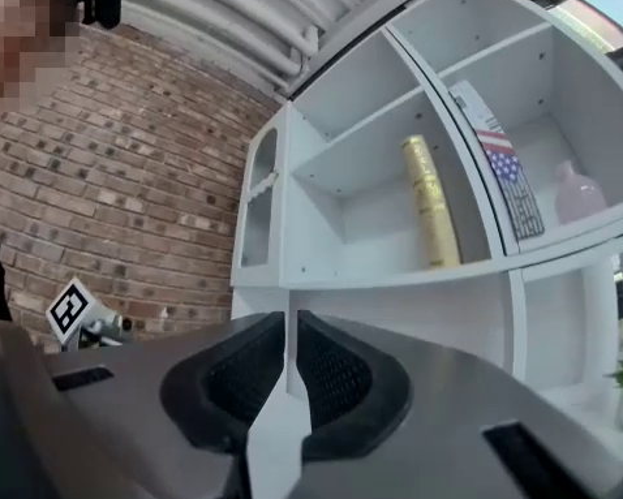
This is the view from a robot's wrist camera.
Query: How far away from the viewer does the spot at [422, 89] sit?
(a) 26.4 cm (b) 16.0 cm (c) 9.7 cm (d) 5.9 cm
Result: (a)
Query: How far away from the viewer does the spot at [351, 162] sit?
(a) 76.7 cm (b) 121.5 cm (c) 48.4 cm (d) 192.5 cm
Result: (c)
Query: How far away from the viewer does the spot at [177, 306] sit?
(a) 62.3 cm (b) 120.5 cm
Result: (a)
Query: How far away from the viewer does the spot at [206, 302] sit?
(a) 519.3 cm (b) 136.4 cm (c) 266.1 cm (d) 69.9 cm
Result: (d)
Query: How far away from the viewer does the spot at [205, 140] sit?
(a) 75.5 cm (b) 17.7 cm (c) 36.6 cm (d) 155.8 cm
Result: (a)
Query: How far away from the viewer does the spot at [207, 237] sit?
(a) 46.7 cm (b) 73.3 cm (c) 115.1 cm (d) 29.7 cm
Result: (b)
